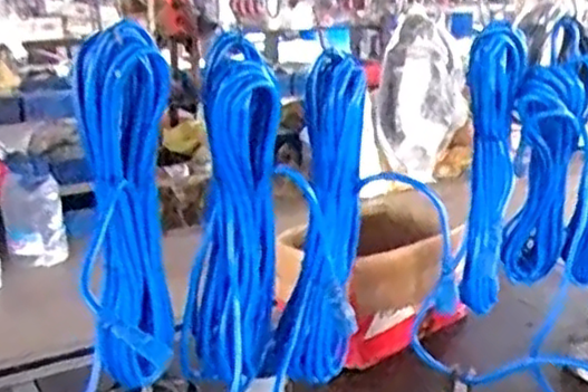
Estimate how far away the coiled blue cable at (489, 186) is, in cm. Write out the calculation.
Edge pixels: (503, 22), (470, 310)
True span: about 34.4 cm
Apparent span = sqrt((503 - 470)^2 + (310 - 22)^2) = 290 px
Focal length: about 790 px
Depth = focal length * true span / apparent span = 790 * 34.4 / 290 = 93.7 cm
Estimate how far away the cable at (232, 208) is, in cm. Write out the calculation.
Edge pixels: (239, 33), (223, 381)
True span: about 35.4 cm
Apparent span = sqrt((239 - 223)^2 + (381 - 33)^2) = 348 px
Depth = focal length * true span / apparent span = 790 * 35.4 / 348 = 80.4 cm
